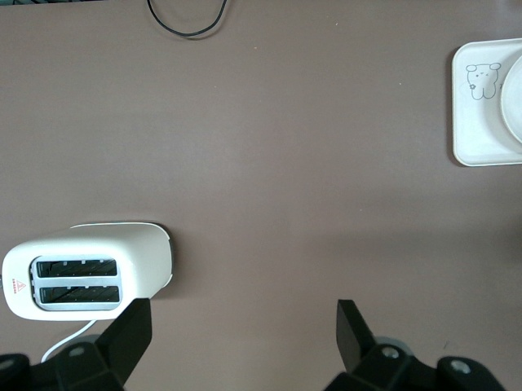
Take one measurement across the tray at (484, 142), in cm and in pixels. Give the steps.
Actual size ≈ 22.1 cm
Edge pixels: (487, 41), (487, 164)
Apparent size = 164 - 41 = 123 px
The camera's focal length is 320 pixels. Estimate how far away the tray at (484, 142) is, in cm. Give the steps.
Distance from the camera = focal length * actual size / apparent size = 320 * 22.1 / 123 = 57.5 cm
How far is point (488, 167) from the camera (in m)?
0.58
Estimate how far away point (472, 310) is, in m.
0.61
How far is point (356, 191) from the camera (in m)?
0.60
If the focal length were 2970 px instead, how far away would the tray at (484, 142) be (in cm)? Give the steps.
Distance from the camera = focal length * actual size / apparent size = 2970 * 22.1 / 123 = 533.6 cm
